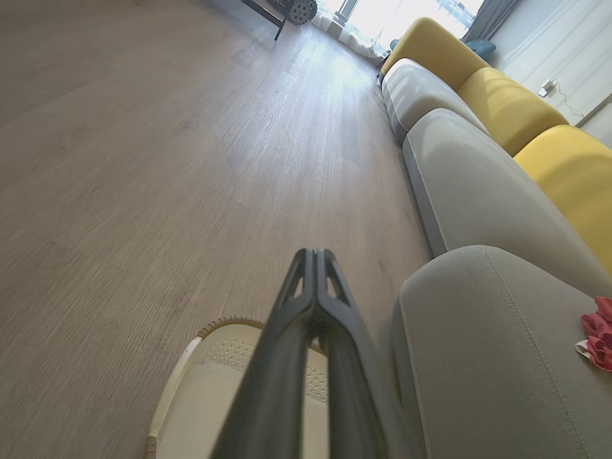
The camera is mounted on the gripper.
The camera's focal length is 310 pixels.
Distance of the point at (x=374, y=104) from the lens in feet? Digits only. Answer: 7.2
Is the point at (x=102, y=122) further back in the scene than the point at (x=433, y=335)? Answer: yes
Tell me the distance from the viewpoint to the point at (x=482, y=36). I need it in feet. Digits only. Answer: 10.2
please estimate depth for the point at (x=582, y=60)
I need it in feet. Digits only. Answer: 6.2
